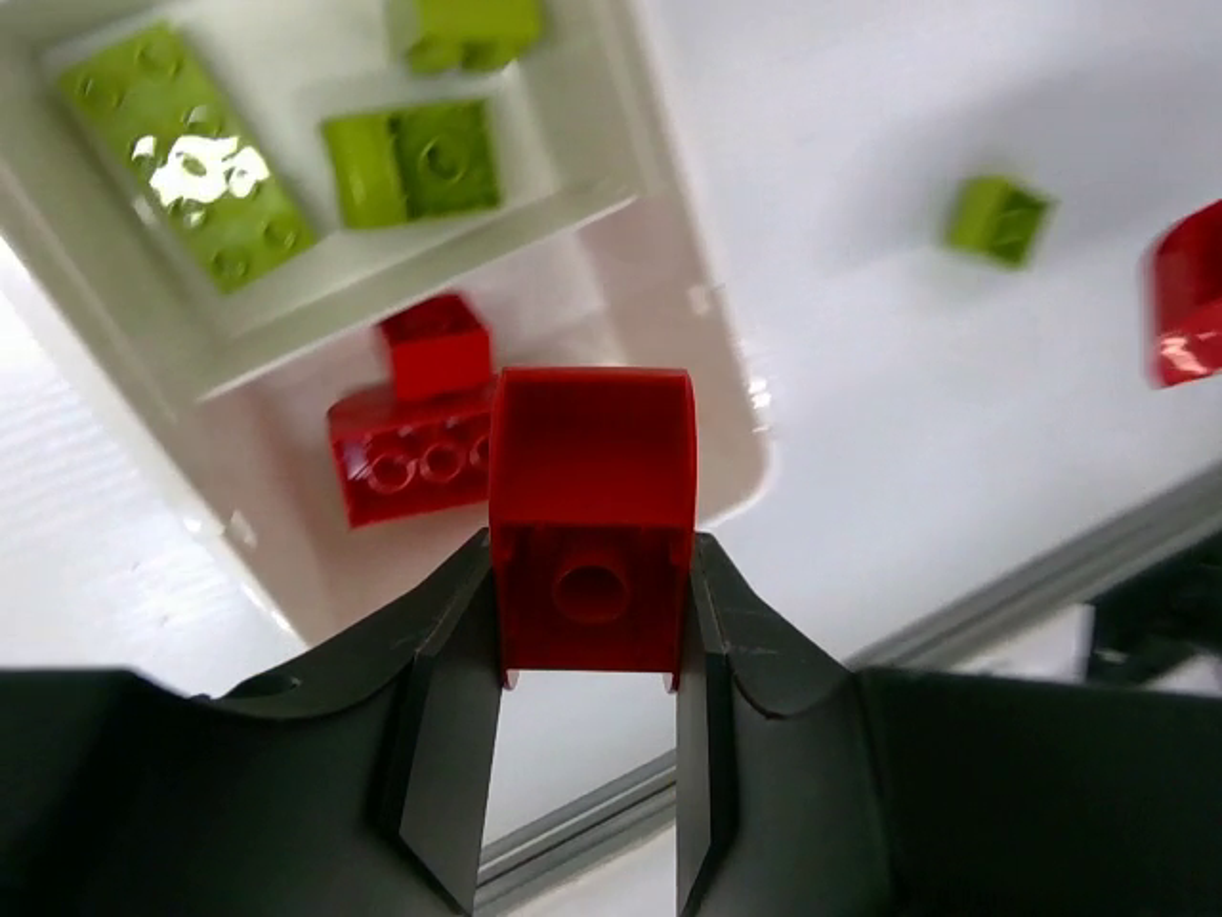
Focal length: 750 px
the red brick near column 592, row 488 - width ... 0.032 metres
length estimate for the red brick near column 592, row 488 ... 0.052 metres
the red brick near column 592, row 488 camera distance ... 0.120 metres
